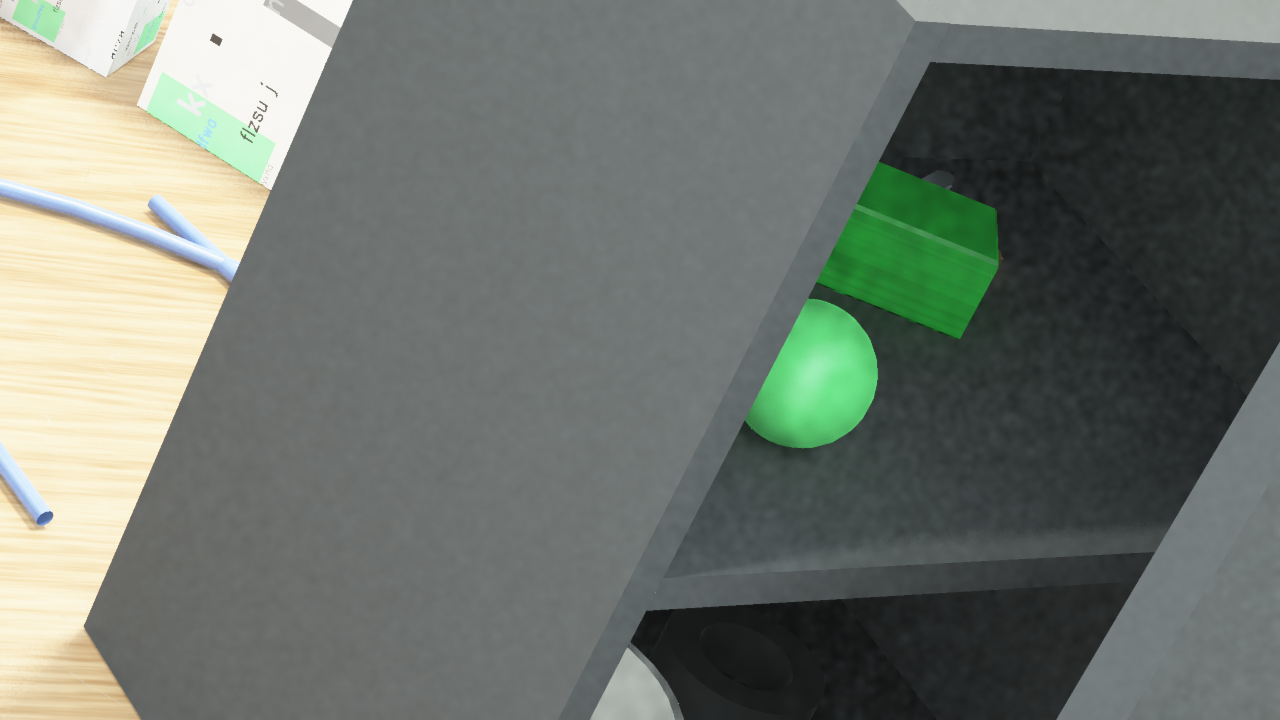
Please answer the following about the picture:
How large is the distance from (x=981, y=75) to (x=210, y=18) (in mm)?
319

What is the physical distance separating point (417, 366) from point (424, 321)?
12 millimetres

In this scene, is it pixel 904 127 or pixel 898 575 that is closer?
pixel 898 575

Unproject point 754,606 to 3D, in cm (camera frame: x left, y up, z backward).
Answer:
(-3.8, -8.1, -135.7)

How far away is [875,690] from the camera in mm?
1346

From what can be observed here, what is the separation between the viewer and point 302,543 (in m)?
1.133

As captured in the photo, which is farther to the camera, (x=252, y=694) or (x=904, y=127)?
(x=904, y=127)

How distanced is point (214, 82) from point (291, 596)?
37.1 centimetres

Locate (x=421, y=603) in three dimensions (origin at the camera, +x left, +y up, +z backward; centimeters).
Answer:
(5.8, -6.4, -109.1)

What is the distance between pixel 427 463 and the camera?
1.088 meters

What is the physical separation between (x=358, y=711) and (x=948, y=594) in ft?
0.948

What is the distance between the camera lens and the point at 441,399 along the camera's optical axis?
1.083m

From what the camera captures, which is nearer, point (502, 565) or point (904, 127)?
point (502, 565)

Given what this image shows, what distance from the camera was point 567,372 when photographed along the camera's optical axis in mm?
1041

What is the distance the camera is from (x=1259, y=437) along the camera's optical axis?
90.3 centimetres

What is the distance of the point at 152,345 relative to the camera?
4.468ft

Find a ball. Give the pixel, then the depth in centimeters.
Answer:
[817,380], 108.1 centimeters

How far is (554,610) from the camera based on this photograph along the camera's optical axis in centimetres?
104.6
